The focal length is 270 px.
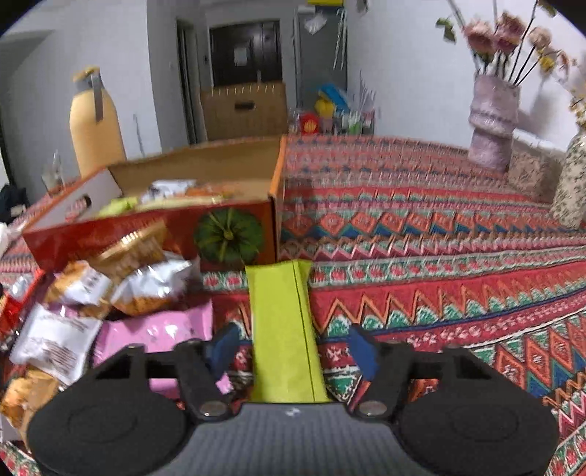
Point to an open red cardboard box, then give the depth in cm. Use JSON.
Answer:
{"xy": [234, 216], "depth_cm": 20.3}

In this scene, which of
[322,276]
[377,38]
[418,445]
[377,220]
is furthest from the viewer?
[377,38]

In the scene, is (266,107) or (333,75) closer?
(266,107)

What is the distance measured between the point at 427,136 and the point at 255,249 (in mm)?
1200

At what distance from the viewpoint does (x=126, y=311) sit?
6.34 inches

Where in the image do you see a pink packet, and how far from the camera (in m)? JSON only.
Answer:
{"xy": [158, 330], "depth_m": 0.163}

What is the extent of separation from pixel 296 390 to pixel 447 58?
48.04 inches

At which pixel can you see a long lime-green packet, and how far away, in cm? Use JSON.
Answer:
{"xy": [282, 322], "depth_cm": 16.5}

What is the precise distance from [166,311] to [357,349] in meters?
0.137

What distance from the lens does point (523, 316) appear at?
0.175 m

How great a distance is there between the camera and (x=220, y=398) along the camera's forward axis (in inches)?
2.37

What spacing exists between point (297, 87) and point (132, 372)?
10.430ft

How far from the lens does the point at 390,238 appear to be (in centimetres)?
27.4

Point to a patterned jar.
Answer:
(573, 183)

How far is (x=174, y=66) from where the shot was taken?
95.40 inches

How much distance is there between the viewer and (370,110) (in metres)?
1.836

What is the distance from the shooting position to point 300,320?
166 mm

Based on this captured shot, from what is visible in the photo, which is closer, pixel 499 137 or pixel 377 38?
pixel 499 137

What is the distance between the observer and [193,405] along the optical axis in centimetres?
5.6

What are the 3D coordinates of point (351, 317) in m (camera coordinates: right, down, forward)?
(0.042, 0.039, 0.194)

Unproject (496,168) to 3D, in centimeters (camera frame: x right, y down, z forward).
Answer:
(49.2, -23.4, 49.6)
